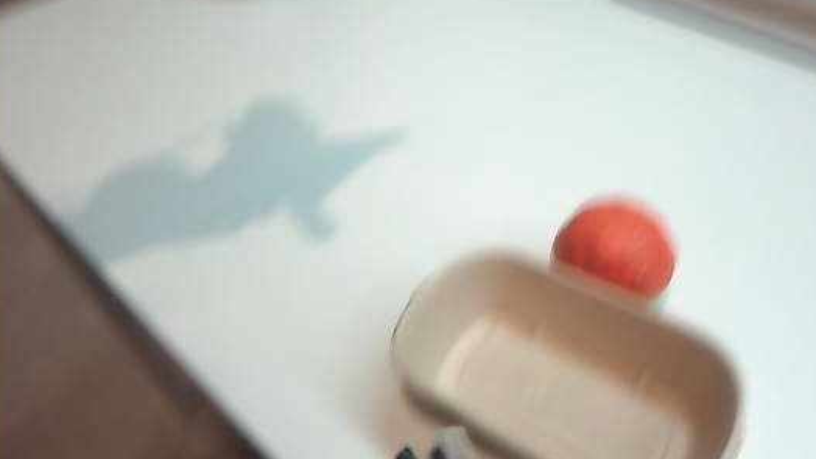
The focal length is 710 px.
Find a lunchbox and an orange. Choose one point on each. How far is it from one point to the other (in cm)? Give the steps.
Lunchbox: pixel (570, 392), depth ≈ 41.8 cm
Orange: pixel (612, 246), depth ≈ 42.0 cm
Offset in the image plane ≈ 9.0 cm
Depth offset = 42.0 - 41.8 = 0.2 cm
Straight-line distance = √(offset in the image plane² + depth offset²) = √(9.0² + 0.2²) = 9.0 cm
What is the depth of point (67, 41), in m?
0.772
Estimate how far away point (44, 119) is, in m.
0.662
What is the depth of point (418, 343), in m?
0.410
